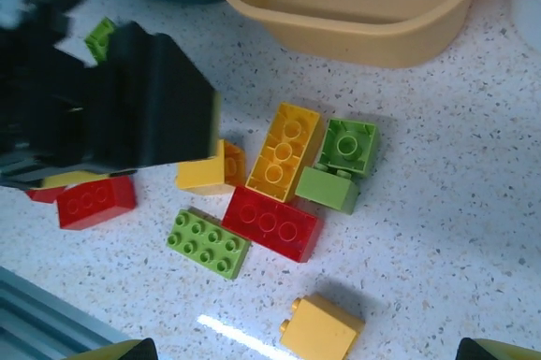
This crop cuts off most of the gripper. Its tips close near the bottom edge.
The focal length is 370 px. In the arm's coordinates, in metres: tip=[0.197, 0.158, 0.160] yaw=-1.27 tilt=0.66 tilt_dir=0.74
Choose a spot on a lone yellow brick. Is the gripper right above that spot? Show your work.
Lone yellow brick: at (320, 333)
Where the gripper would land: (380, 303)
Gap right in the picture ≈ -0.032 m
Gap up in the picture ≈ -0.015 m
Picture right, in the arm's axes = (cos(yaw), sin(yaw)) = (cos(-1.27), sin(-1.27)) = (0.296, -0.955)
Picture up, in the arm's axes = (-sin(yaw), cos(yaw)) = (0.955, 0.296)
Move = gap right × picture right + gap up × picture up = -0.032 × (0.296, -0.955) + (-0.015) × (0.955, 0.296) = (-0.024, 0.026) m
Target = tip + move = (0.197, 0.158) + (-0.024, 0.026) = (0.173, 0.184) m
Distance to move = √((-0.024)² + 0.026²) = 0.035 m
Lined up (within 0.02 m)? 0.035 ≥ 0.02, so no
